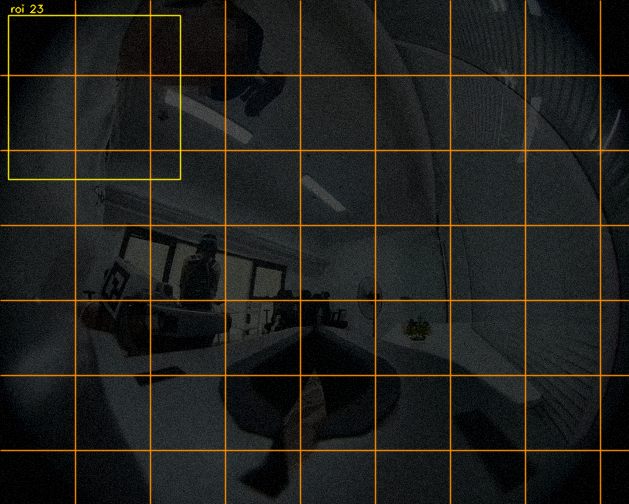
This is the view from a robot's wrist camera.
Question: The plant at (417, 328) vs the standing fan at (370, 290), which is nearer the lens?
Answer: The plant

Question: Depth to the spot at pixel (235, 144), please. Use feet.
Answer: Around 6.6 ft

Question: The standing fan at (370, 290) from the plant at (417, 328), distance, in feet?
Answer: Around 7.2 ft

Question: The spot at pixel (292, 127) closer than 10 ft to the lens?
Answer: Yes

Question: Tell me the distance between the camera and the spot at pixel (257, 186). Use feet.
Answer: Around 10.0 ft

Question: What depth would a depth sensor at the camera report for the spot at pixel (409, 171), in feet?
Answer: Around 8.5 ft

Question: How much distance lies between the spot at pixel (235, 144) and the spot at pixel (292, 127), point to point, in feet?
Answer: Around 3.4 ft

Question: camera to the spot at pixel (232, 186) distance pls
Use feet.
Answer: Around 8.7 ft

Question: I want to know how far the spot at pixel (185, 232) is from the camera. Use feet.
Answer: Around 7.1 ft

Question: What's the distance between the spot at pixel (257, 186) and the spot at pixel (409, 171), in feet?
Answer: Around 10.8 ft

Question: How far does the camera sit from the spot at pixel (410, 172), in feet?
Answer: Around 8.5 ft

